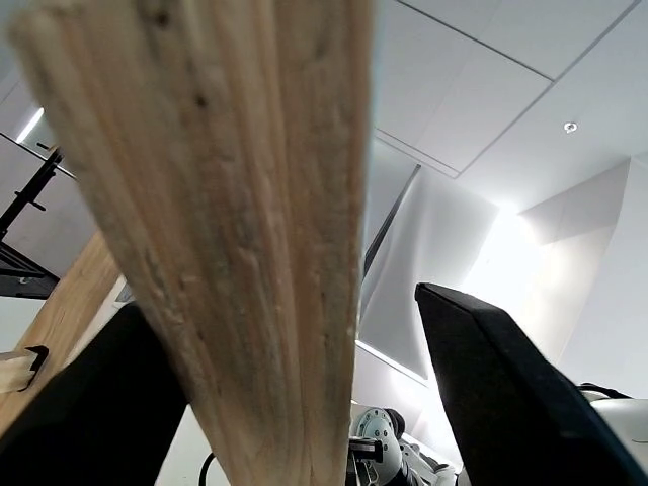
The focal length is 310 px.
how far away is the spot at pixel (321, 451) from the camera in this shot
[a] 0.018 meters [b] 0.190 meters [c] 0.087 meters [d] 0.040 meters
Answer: c
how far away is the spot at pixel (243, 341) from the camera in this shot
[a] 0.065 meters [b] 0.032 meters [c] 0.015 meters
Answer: a
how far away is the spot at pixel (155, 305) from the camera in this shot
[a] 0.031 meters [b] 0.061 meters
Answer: b
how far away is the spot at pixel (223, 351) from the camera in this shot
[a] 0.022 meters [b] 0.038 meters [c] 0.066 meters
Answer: c
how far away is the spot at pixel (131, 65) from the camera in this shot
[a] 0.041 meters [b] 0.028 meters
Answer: a
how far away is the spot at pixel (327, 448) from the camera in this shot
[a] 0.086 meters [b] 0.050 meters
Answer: a
